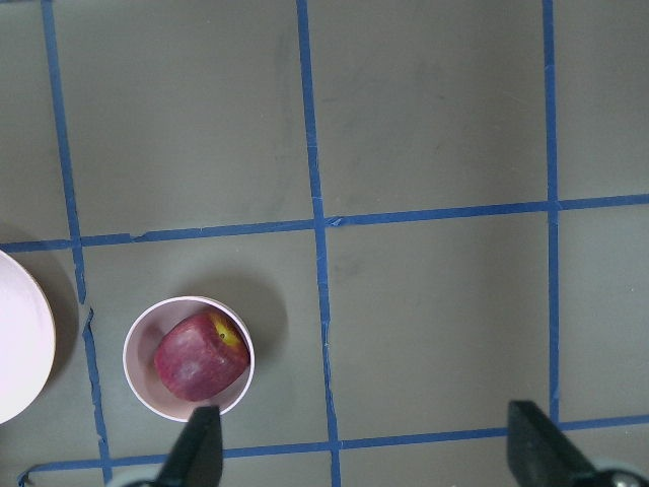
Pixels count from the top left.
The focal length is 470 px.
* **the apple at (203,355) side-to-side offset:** 121 millimeters left.
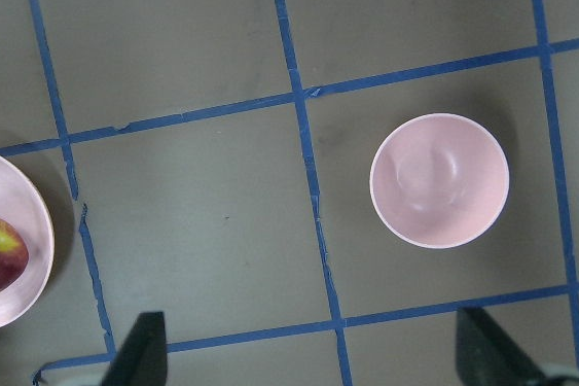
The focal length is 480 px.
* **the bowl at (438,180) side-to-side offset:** 144 millimeters right.
